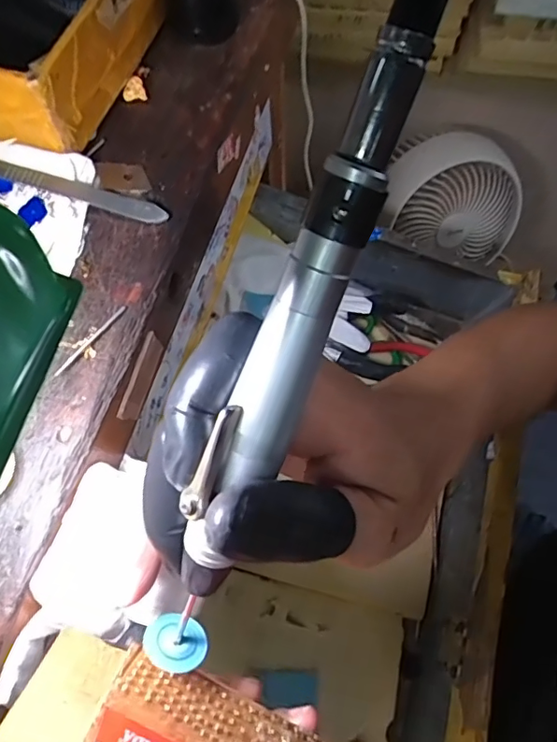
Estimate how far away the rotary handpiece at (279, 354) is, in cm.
14.9
